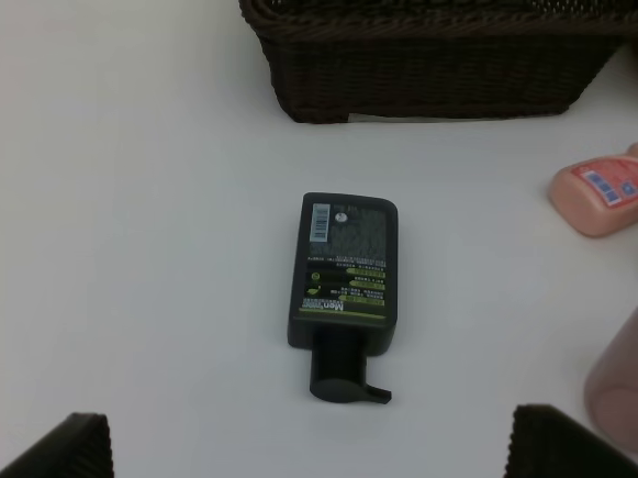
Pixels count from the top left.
### Someone told to hand over the left one of the pump bottle at (344,276) and the pink bottle at (600,197), as seen in this photo, gives the pump bottle at (344,276). Was that wrong?
(A) yes (B) no
B

### Counting pixel columns from the left edge, does the dark basket at (429,66) come before the middle column?
(A) no (B) yes
A

### If pixels are streamed from the bottom row upward, does the pump bottle at (344,276) arrive after the pink bottle at (600,197)?
(A) no (B) yes
A

### After the wrist spins the camera 360 degrees about its viewing axis, where does the dark basket at (429,66) appear, left or right?
(A) right (B) left
A

### If a person described the pink bottle at (600,197) as being to the left of the pump bottle at (344,276) here, did they get it right?
(A) yes (B) no
B

### Scanning the photo from top to bottom, do you reach the pump bottle at (344,276) after the pink bottle at (600,197)?
(A) yes (B) no
A

